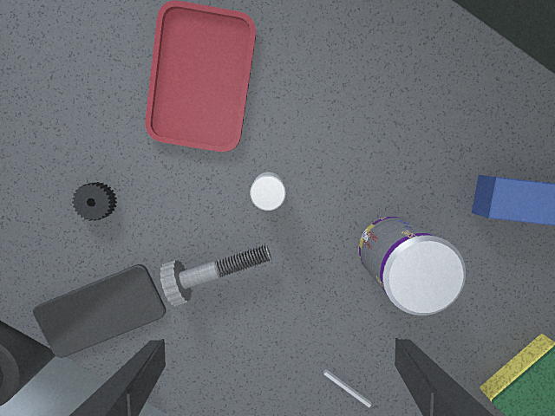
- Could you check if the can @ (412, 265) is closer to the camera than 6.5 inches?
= no
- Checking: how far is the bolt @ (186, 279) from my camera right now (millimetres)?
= 428
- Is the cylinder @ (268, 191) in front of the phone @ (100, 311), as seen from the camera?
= yes
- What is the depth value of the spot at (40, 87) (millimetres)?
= 429
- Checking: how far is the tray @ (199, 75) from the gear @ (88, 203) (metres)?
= 0.183
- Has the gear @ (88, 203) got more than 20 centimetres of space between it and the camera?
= yes
